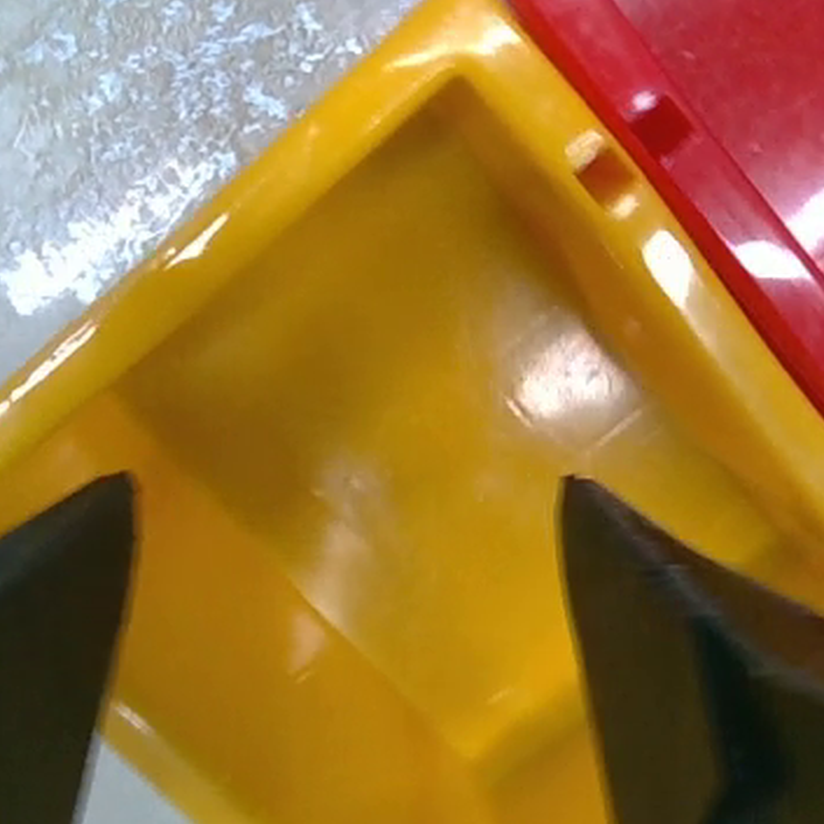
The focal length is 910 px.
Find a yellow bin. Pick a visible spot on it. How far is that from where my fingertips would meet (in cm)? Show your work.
Where the fingertips would meet: at (345, 492), depth ~ 14.8 cm
Yellow bin: at (430, 316), depth ~ 20.8 cm
Forward = object depth - fingertip depth = 20.8 - 14.8 = 6.0 cm
Right of the fingertips ~ 1.6 cm
Down from the fingertips ~ -3.0 cm
Distance = sqrt(forward**2 + right**2 + down**2) = sqrt(6.0**2 + 1.6**2 + (-3.0)**2) = 6.9 cm
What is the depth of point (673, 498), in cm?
22.0
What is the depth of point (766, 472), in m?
0.15
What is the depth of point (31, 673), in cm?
10.2
